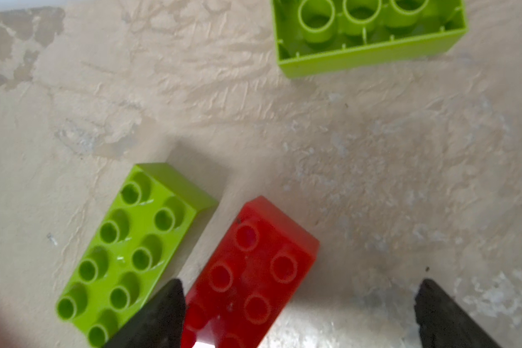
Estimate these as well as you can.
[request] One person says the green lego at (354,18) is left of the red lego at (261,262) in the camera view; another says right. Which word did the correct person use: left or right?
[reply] Right
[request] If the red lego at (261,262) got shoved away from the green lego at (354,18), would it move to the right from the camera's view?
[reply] No
